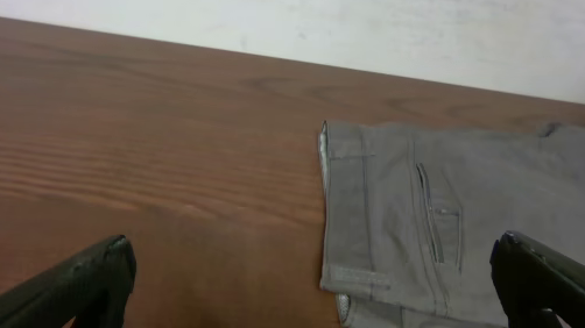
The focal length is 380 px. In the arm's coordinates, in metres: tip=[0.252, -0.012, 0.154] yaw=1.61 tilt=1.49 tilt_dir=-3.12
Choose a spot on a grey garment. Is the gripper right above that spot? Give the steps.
Grey garment: at (430, 190)
Going straight down, the gripper lands: below the picture
Error right in the picture ≈ 0.155 m
Error up in the picture ≈ 0.237 m
Picture right, in the arm's axes = (cos(yaw), sin(yaw)) = (cos(1.61), sin(1.61)) = (-0.039, 0.999)
Picture up, in the arm's axes = (-sin(yaw), cos(yaw)) = (-0.999, -0.039)
Move = error right × picture right + error up × picture up = 0.155 × (-0.039, 0.999) + 0.237 × (-0.999, -0.039) = (-0.243, 0.146) m
Target = tip + move = (0.252, -0.012) + (-0.243, 0.146) = (0.009, 0.134) m
Length of the move = √((-0.243)² + 0.146²) = 0.283 m
Lined up (within 0.02 m)? 0.283 ≥ 0.02, so no
